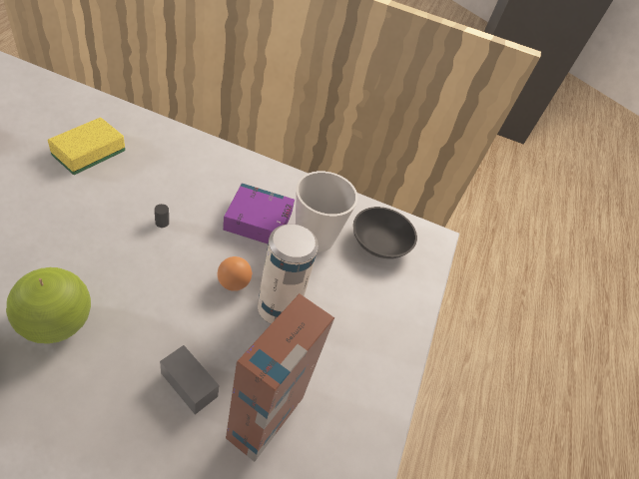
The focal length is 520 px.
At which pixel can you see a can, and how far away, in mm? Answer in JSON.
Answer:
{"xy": [286, 268], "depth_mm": 539}

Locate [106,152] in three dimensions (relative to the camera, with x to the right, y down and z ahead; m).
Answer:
(-0.311, -0.127, 0.743)

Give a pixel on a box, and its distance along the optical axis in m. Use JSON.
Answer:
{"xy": [257, 213], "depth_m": 0.703}

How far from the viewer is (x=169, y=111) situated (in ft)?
3.740

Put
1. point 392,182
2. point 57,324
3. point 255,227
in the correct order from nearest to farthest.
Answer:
point 57,324 < point 255,227 < point 392,182

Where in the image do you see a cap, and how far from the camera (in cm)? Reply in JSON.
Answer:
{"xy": [162, 216], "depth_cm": 67.4}

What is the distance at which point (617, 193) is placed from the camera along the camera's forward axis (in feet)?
6.574

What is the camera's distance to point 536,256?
1.696 metres

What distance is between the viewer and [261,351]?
16.21 inches

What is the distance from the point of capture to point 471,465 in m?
1.207

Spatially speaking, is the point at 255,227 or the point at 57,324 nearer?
the point at 57,324

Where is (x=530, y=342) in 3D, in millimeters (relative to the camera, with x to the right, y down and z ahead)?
(591, 289, 1468)

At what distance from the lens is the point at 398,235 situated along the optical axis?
75.7 cm

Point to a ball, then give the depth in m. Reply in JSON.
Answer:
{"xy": [234, 273], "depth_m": 0.618}

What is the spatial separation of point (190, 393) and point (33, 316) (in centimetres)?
17.4

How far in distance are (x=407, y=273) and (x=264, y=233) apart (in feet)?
0.679

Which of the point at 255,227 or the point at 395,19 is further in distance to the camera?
the point at 395,19

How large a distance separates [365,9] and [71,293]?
0.624 m

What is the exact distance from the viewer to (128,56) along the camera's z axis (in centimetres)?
107.4

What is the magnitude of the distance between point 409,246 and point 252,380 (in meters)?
0.383

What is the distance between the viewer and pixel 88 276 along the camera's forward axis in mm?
622
